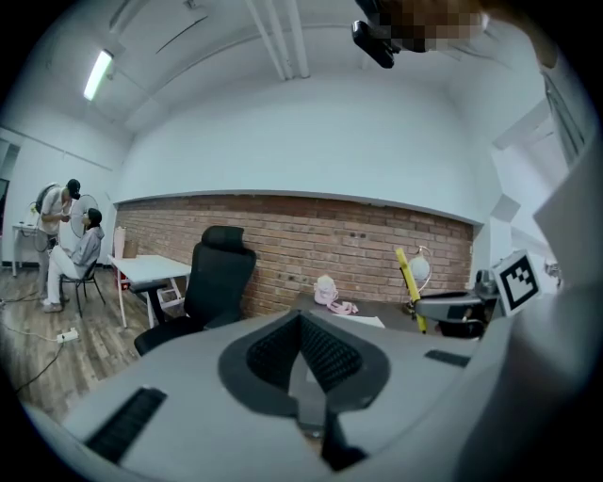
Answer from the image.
> State how much farther from the camera the point at (202,228) is than the point at (365,265). In centimetres, please.
23.5
> please estimate depth for the knife at (407,278)
In centimetres, please.
19.7
> Say the depth of the point at (409,317). In centimetres, please.
60.9
> More than 40 centimeters between the camera and the point at (421,269)?
yes
> Range to the point at (273,129) in centimetres?
95.1
> Estimate the camera's range to the point at (203,285). In centimetres, please.
83.0
> What's the z-distance of the point at (228,256) from the camera in centimetres?
90.7
